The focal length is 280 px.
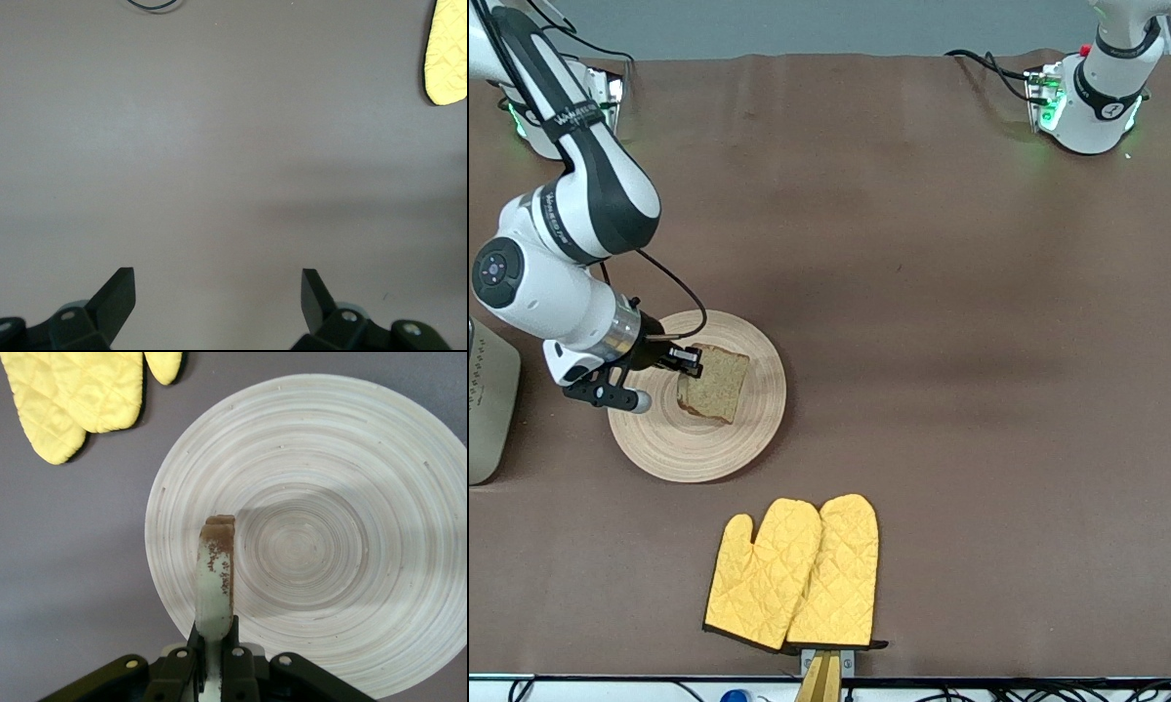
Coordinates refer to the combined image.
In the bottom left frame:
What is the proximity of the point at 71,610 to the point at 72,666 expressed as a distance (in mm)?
103

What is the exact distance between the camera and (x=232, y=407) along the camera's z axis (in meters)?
0.240

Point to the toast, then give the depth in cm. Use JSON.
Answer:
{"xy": [217, 572], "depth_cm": 12.1}

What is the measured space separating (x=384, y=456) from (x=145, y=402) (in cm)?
25.0

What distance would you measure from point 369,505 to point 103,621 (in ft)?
1.251

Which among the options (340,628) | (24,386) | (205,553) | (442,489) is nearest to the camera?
(205,553)

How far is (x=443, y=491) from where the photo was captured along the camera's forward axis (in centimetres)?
21.2

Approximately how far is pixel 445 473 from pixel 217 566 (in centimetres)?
19.3

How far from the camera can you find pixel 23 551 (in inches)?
16.98

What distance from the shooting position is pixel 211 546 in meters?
0.123

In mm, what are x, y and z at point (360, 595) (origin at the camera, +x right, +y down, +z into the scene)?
(118, 63, 263)

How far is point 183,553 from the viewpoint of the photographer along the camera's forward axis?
0.303 meters

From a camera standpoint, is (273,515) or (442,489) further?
(273,515)

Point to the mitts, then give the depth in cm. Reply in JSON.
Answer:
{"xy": [74, 396], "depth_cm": 31.5}

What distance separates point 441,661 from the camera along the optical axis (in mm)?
230

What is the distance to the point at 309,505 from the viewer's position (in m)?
0.263

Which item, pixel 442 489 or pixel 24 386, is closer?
pixel 442 489

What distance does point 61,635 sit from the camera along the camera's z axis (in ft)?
1.451

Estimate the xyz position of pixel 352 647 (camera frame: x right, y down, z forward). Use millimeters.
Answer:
(112, 115, 269)

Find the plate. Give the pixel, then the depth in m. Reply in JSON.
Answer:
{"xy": [328, 498], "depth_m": 0.255}
